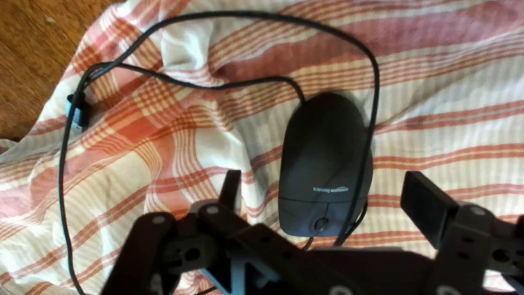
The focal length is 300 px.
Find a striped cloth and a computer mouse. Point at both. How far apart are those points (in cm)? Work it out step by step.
Striped cloth: at (172, 134), depth ≈ 19.6 cm
Computer mouse: at (324, 137), depth ≈ 17.8 cm
Difference across the image ≈ 9.6 cm
Depth difference = 19.6 - 17.8 = 1.8 cm
Distance = √(difference across the image² + depth difference²) = √(9.6² + 1.8²) = 9.8 cm
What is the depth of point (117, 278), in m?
0.08
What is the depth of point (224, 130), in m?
0.17
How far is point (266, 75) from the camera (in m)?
0.18
